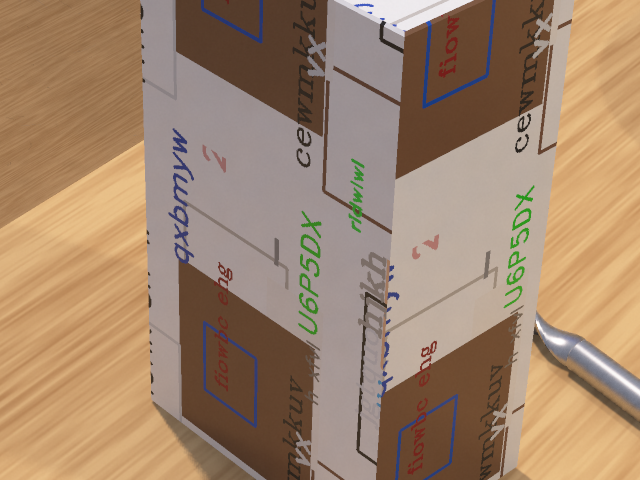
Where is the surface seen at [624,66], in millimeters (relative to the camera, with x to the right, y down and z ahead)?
(124, -71, 764)

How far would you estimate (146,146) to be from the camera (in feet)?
1.734

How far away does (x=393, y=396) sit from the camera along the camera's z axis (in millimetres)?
496

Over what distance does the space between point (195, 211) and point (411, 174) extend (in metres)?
0.088

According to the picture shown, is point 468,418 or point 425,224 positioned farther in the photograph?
point 468,418

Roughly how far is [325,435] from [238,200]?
70 mm

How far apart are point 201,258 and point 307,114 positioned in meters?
0.078

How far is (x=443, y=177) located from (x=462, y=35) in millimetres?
39

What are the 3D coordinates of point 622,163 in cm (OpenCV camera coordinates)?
(11.4, -2.9, 70.4)

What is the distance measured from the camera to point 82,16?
237.9 cm

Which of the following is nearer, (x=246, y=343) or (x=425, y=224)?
(x=425, y=224)

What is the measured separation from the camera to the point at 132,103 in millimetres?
2210

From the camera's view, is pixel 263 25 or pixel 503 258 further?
pixel 503 258

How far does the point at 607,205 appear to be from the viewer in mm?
681

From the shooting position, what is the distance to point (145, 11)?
503mm

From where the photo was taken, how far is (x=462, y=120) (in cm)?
46.1

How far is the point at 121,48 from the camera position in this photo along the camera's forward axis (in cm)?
231.6

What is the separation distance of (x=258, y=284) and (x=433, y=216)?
0.065m

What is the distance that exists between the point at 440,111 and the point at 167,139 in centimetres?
9.7

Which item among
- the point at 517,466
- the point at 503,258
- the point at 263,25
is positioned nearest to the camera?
the point at 263,25

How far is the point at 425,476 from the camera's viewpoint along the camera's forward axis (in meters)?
0.527

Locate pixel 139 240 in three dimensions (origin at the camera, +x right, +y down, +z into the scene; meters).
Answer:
(-0.063, 0.000, 0.654)

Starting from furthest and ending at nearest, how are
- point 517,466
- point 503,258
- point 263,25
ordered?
point 517,466 → point 503,258 → point 263,25
